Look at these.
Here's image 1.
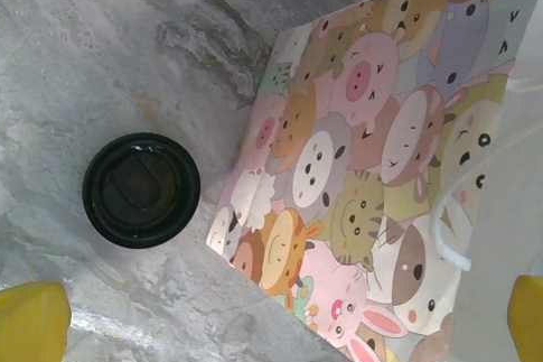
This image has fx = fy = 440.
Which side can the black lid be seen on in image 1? left
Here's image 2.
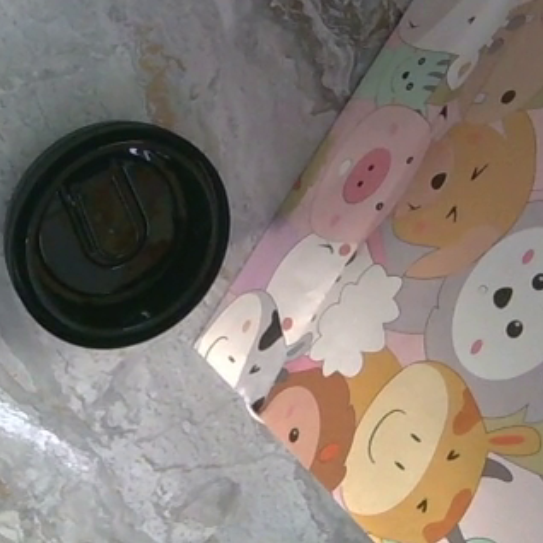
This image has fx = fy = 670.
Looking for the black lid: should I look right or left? left
